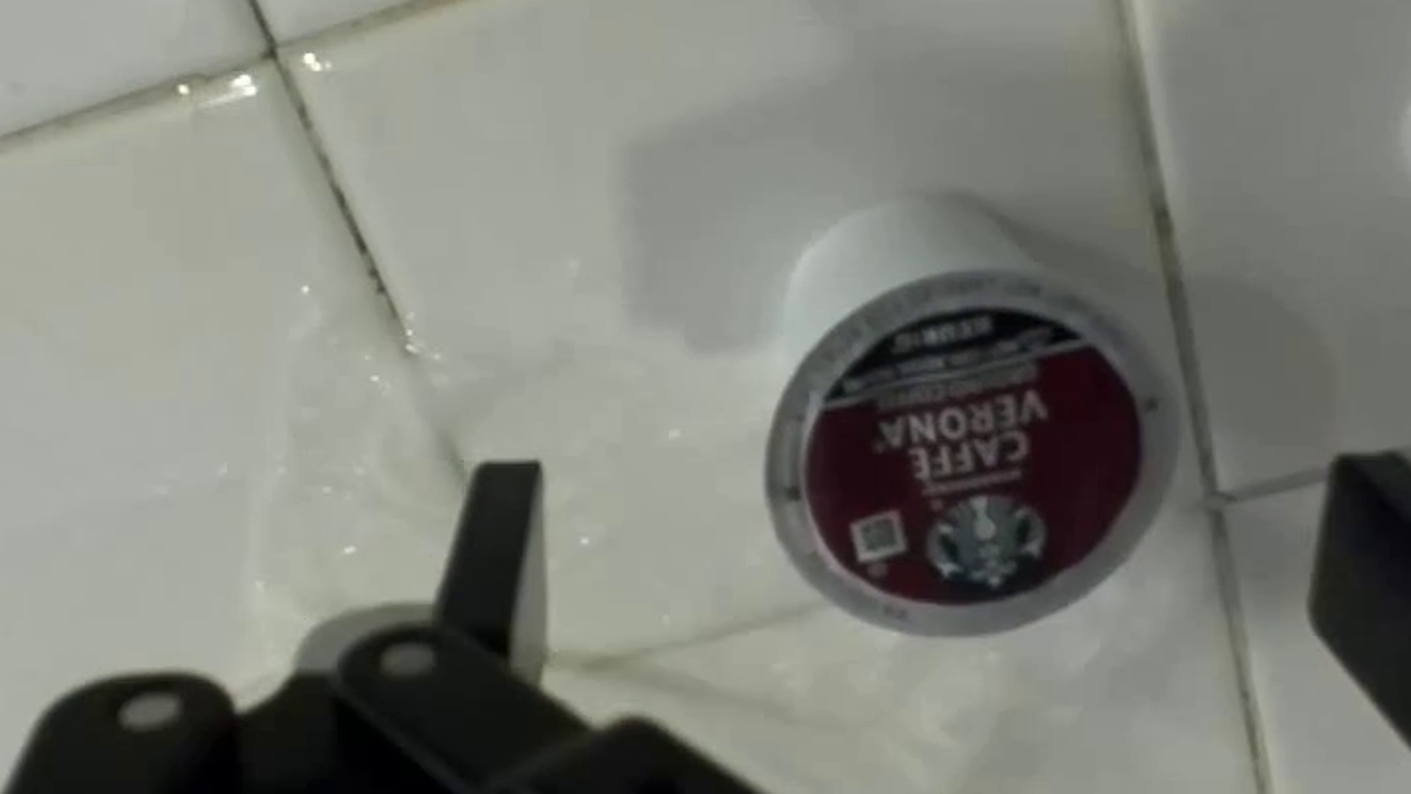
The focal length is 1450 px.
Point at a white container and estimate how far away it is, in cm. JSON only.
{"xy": [973, 435], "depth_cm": 17.1}
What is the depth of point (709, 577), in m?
0.234
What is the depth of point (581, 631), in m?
0.238
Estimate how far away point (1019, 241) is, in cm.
20.8
